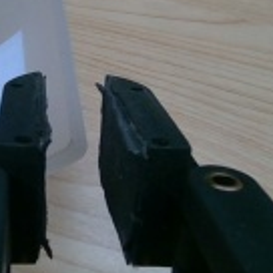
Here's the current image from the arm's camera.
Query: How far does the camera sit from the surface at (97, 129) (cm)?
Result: The surface at (97, 129) is at a depth of 18.3 cm.
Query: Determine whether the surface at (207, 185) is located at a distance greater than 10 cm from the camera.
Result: No.
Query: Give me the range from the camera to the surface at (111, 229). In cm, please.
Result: The z-distance from the camera to the surface at (111, 229) is 15.9 cm.
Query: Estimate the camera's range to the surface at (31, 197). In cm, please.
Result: Relative to the camera, the surface at (31, 197) sits at a depth of 7.8 cm.
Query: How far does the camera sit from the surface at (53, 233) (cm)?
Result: Looking through the camera, the surface at (53, 233) is about 15.6 cm away.
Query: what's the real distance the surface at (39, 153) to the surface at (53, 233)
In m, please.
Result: Taking depth into account, the surface at (39, 153) and the surface at (53, 233) are 0.088 m apart.
